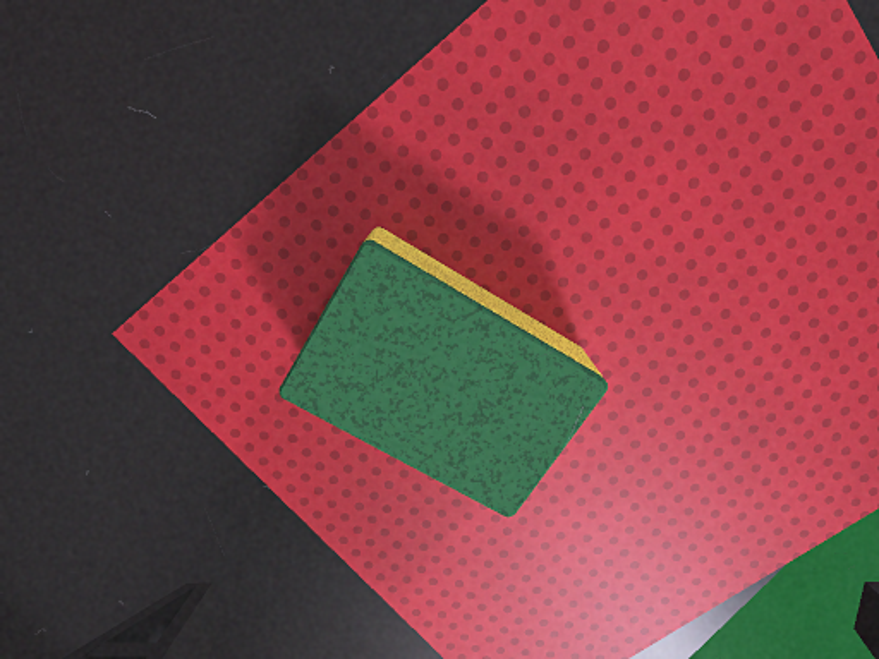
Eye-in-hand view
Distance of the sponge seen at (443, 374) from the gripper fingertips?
5.0in.
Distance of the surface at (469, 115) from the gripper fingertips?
7.1in.
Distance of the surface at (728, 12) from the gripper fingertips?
8.5in.
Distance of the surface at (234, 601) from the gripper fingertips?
9.7in.
